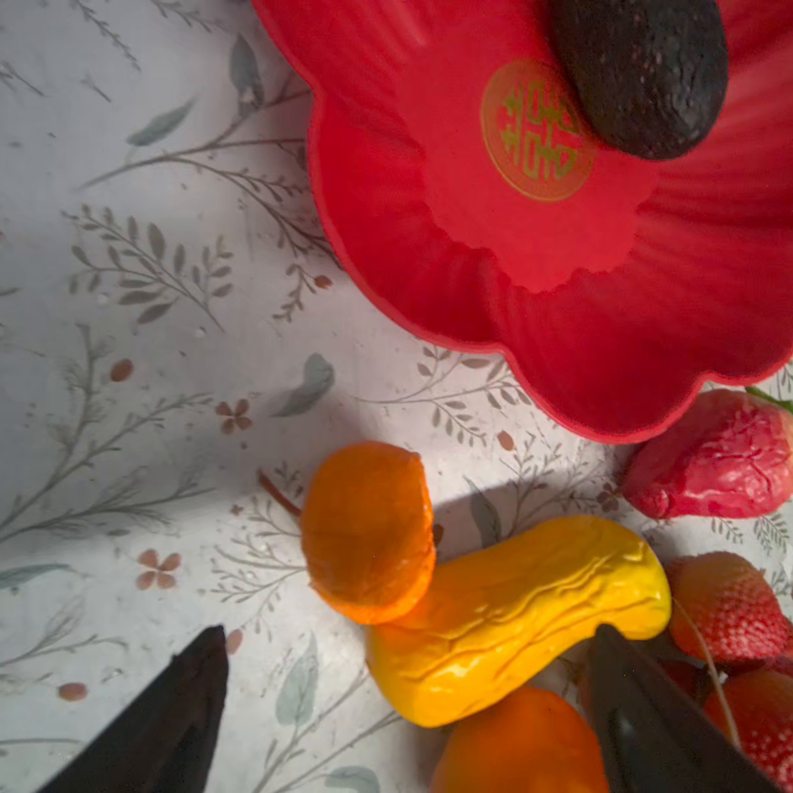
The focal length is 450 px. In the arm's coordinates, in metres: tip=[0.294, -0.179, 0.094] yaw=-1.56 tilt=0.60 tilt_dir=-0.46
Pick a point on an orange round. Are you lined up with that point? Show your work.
Orange round: at (368, 546)
Spot straight below the gripper: (365, 595)
Gap right in the image ≈ 0.001 m
Gap up in the image ≈ 0.013 m
Image right, in the arm's axes = (cos(yaw), sin(yaw)) = (cos(-1.56), sin(-1.56)) = (0.011, -1.000)
Image up, in the arm's axes = (-sin(yaw), cos(yaw)) = (1.000, 0.011)
Move = gap right × image right + gap up × image up = 0.001 × (0.011, -1.000) + 0.013 × (1.000, 0.011) = (0.013, -0.001) m
Goal = tip + move = (0.294, -0.179) + (0.013, -0.001) = (0.307, -0.180) m
Distance to move = √(0.013² + (-0.001)²) = 0.013 m
Lined up (within 0.02 m)? 0.013 < 0.02, so yes
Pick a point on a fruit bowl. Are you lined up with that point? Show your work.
Fruit bowl: at (632, 273)
Spot straight below the gripper: (365, 595)
Gap right in the image ≈ 0.139 m
Gap up in the image ≈ 0.114 m
Image right, in the arm's axes = (cos(yaw), sin(yaw)) = (cos(-1.56), sin(-1.56)) = (0.011, -1.000)
Image up, in the arm's axes = (-sin(yaw), cos(yaw)) = (1.000, 0.011)
Move = gap right × image right + gap up × image up = 0.139 × (0.011, -1.000) + 0.114 × (1.000, 0.011) = (0.116, -0.138) m
Goal = tip + move = (0.294, -0.179) + (0.116, -0.138) = (0.410, -0.317) m
Distance to move = √(0.116² + (-0.138)²) = 0.180 m
Lined up (within 0.02 m)? 0.180 ≥ 0.02, so no
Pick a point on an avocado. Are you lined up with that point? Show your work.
Avocado: at (641, 53)
Spot straight below the gripper: (365, 595)
Gap right in the image ≈ 0.110 m
Gap up in the image ≈ 0.182 m
Image right, in the arm's axes = (cos(yaw), sin(yaw)) = (cos(-1.56), sin(-1.56)) = (0.011, -1.000)
Image up, in the arm's axes = (-sin(yaw), cos(yaw)) = (1.000, 0.011)
Move = gap right × image right + gap up × image up = 0.110 × (0.011, -1.000) + 0.182 × (1.000, 0.011) = (0.183, -0.108) m
Goal = tip + move = (0.294, -0.179) + (0.183, -0.108) = (0.477, -0.287) m
Distance to move = √(0.183² + (-0.108)²) = 0.212 m
Lined up (within 0.02 m)? 0.212 ≥ 0.02, so no
